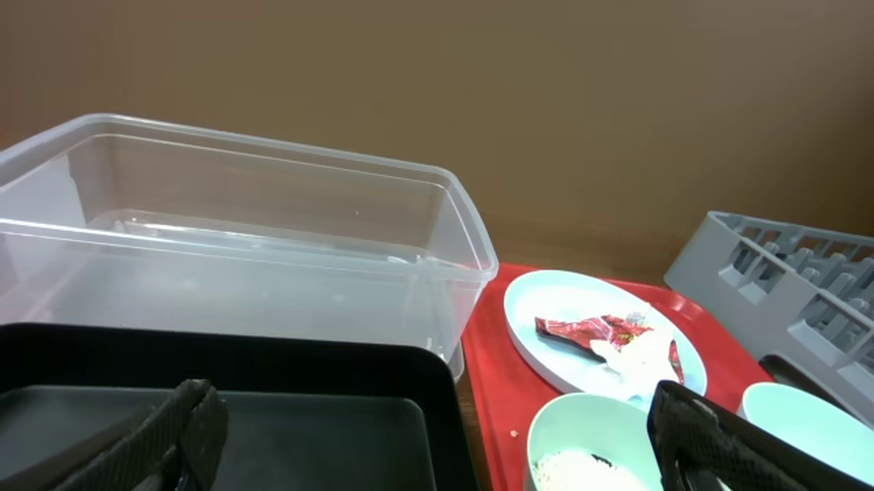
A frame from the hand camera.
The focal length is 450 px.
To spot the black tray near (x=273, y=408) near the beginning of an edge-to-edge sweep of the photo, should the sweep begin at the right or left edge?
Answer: left
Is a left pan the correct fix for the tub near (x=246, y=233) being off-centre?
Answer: yes
